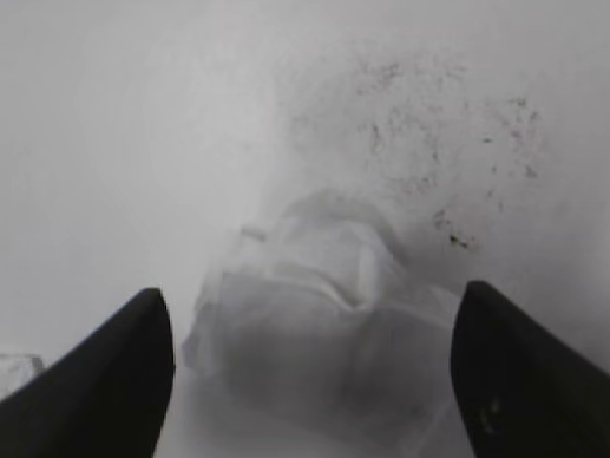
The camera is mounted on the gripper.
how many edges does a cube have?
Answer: 12
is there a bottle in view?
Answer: no
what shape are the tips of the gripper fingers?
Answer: rounded
Give the depth of the paper wad near x=323, y=307 relative to the camera. (Unit: millimeters)
Answer: about 133 millimeters
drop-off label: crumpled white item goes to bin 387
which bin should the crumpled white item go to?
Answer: bin 387
Estimate how far from the lens the spot at pixel x=564, y=267 is. (Unit: millimeters)
Answer: about 141 millimeters
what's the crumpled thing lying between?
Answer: the two gripper fingers
